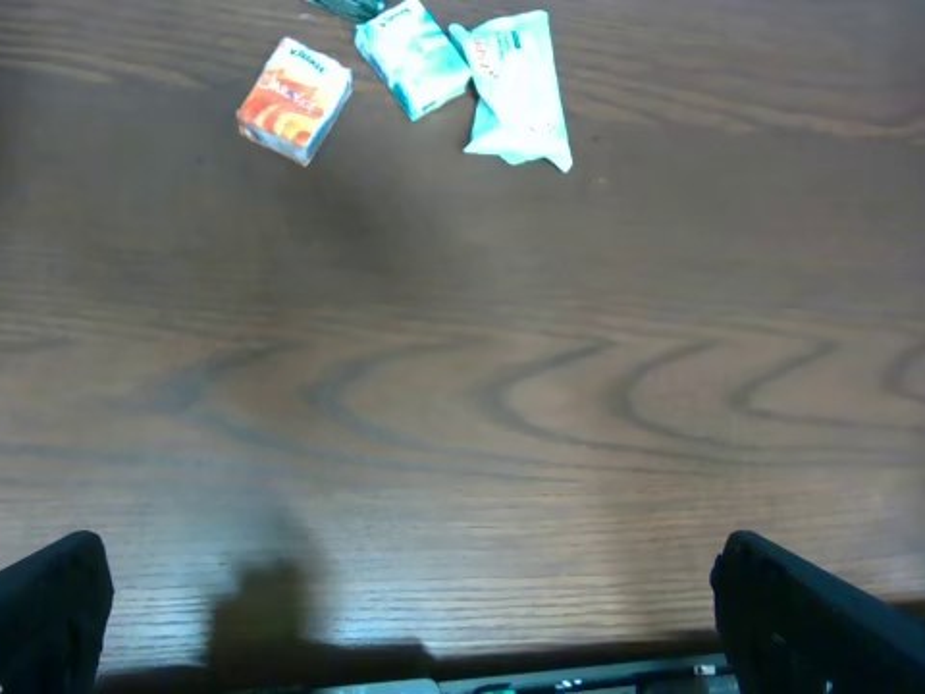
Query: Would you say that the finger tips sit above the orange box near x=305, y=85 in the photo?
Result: no
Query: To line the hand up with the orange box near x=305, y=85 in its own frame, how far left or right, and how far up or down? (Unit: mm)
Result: 67 millimeters to the left, then 46 millimeters up
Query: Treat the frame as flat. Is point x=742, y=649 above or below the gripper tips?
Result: below
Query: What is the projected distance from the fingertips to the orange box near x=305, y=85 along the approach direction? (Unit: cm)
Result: 38.5 centimeters
